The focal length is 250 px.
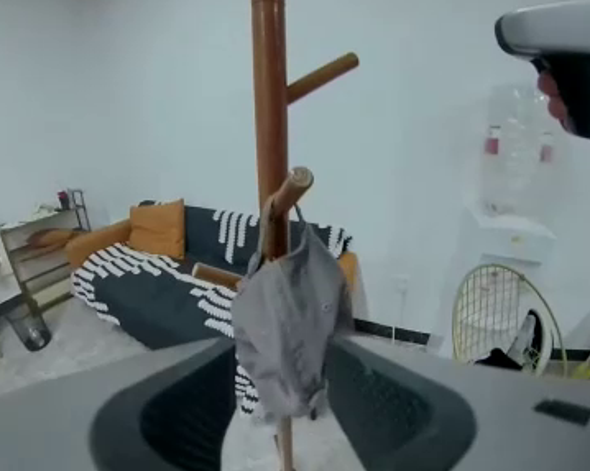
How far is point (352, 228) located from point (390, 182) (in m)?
0.283

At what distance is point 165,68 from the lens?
4.092 feet

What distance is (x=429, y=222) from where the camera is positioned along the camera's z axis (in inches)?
40.65

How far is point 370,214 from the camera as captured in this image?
1.130 meters

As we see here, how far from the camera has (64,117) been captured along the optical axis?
56.20 inches

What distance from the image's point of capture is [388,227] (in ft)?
3.660

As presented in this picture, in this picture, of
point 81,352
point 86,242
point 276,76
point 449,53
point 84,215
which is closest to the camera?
point 276,76

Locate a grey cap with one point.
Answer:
(286, 317)

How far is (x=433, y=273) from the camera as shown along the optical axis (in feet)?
3.613

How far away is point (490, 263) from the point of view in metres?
0.771

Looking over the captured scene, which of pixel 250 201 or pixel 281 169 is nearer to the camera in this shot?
pixel 281 169

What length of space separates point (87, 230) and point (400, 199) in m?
2.210

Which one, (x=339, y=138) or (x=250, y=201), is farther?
(x=250, y=201)

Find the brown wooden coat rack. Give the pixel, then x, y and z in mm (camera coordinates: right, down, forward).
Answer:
(268,48), at (-22, -170, 189)

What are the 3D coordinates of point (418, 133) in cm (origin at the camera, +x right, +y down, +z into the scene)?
(51.8, -42.0, 93.0)

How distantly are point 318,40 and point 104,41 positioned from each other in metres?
1.812

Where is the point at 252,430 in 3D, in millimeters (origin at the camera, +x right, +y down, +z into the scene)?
(-176, 854, 917)

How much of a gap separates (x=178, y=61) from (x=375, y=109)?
119.4cm

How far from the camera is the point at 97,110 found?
5.202ft
